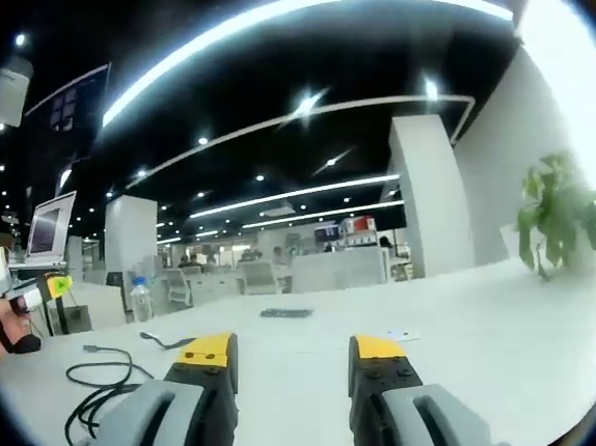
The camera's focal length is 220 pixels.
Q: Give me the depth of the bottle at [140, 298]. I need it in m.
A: 0.386m
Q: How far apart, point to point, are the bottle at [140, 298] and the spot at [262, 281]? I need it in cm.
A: 207.3cm
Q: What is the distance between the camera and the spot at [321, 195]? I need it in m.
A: 5.063m
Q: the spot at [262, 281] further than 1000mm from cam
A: yes
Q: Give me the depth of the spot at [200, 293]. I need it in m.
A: 2.627m
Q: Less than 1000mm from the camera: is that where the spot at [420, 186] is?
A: no
